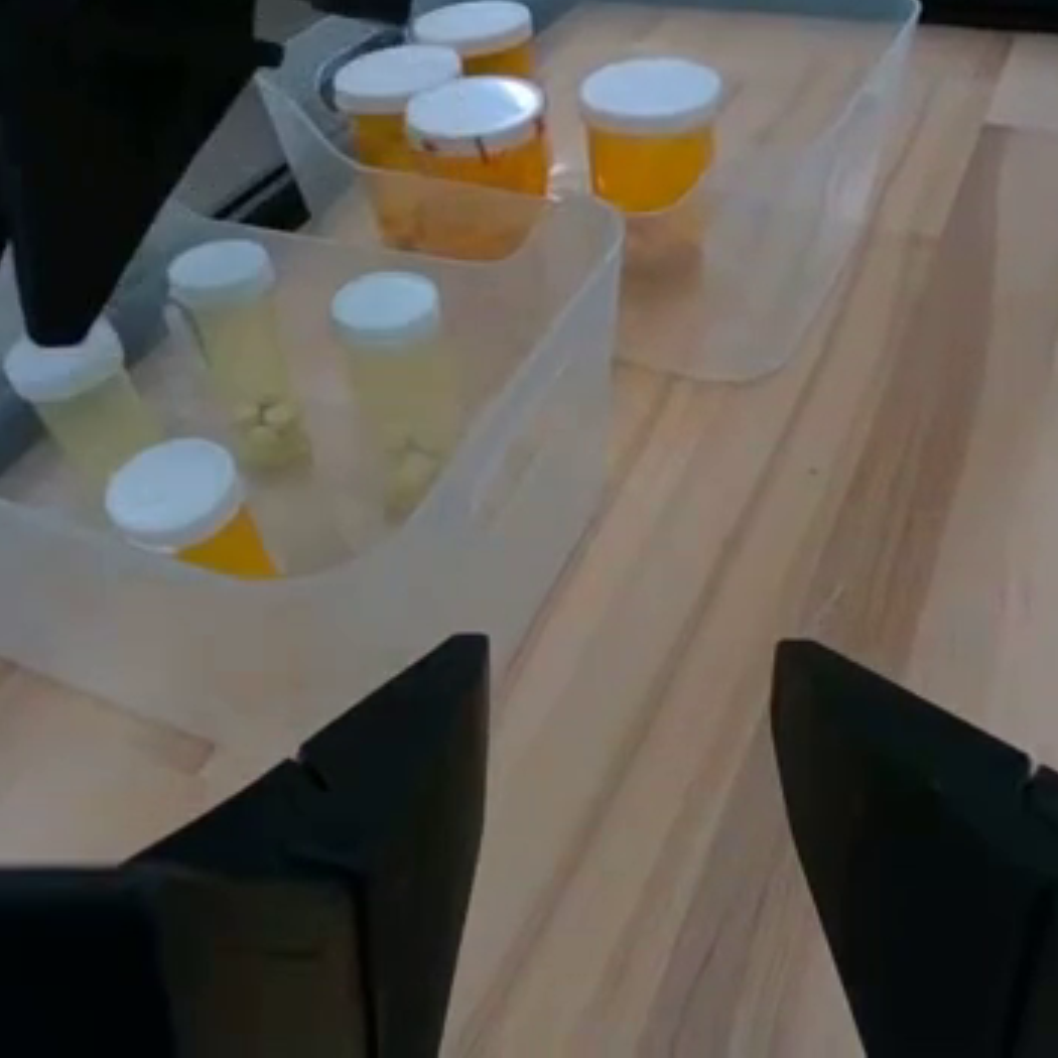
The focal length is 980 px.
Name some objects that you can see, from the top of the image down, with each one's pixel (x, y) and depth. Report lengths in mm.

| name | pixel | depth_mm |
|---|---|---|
| clear plastic vial | [488, 131] | 299 |
| clear plastic vial | [222, 291] | 253 |
| clear plastic vial | [388, 324] | 233 |
| clear plastic vial | [182, 500] | 194 |

